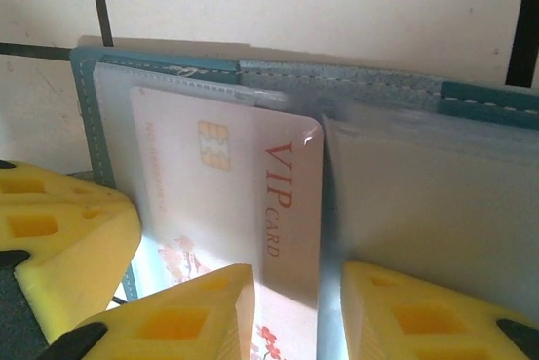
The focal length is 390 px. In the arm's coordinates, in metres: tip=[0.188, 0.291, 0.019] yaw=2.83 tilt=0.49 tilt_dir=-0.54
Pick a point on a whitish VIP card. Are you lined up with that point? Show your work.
Whitish VIP card: at (233, 170)
Where the gripper would land: (302, 277)
Offset right in the image ≈ -0.018 m
Offset up in the image ≈ 0.026 m
Image right, in the arm's axes = (cos(yaw), sin(yaw)) = (cos(2.83), sin(2.83)) = (-0.952, 0.307)
Image up, in the arm's axes = (-sin(yaw), cos(yaw)) = (-0.307, -0.952)
Move = offset right · image right + offset up · image up = -0.018 · (-0.952, 0.307) + 0.026 · (-0.307, -0.952) = (0.009, -0.030) m
Target = tip + move = (0.188, 0.291) + (0.009, -0.030) = (0.197, 0.261) m
Distance to move = √(0.009² + (-0.030)²) = 0.031 m
Lined up (within 0.02 m)? 0.031 ≥ 0.02, so no
